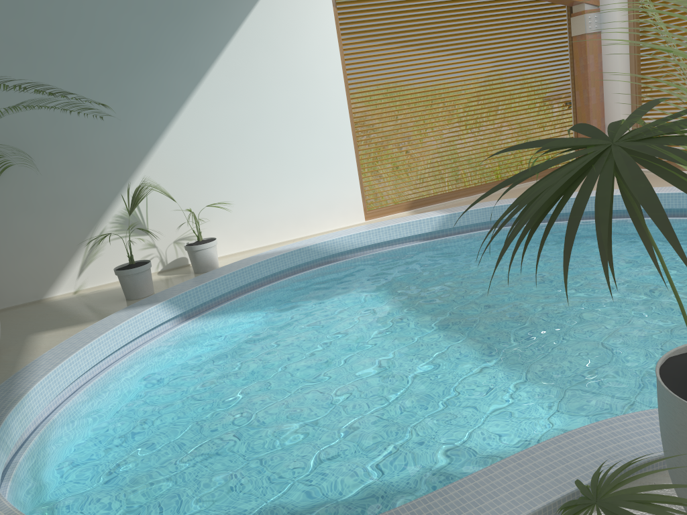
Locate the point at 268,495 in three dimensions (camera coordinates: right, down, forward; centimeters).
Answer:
(-42, 133, 333)

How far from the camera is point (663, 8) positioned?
8790mm

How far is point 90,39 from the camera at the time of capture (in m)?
7.03

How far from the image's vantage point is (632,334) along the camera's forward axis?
14.9 ft

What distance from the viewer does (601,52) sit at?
9.42 meters

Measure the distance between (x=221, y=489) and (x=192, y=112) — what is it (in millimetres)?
5390

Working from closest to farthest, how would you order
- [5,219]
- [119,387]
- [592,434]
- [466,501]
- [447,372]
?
[466,501] < [592,434] < [447,372] < [119,387] < [5,219]

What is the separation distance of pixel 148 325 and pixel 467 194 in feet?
18.3

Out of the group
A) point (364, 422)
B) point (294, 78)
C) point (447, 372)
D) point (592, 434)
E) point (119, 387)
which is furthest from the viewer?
point (294, 78)

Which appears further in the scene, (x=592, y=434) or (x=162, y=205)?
(x=162, y=205)

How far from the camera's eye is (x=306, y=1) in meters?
7.89

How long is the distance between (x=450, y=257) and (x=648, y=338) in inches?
121

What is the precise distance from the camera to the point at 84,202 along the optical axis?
24.1ft

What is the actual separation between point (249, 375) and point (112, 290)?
3212 millimetres

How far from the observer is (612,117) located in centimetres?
952

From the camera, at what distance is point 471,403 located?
12.9ft

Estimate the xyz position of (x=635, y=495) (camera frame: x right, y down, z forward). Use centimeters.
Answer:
(71, 58, 144)

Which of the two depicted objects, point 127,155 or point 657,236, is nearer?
point 657,236

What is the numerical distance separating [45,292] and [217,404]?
401 centimetres

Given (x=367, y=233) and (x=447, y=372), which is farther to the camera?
(x=367, y=233)

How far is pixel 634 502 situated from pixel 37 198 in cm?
730

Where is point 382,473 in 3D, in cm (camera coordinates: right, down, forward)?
(22, 122, 336)

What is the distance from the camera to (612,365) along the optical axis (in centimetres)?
413
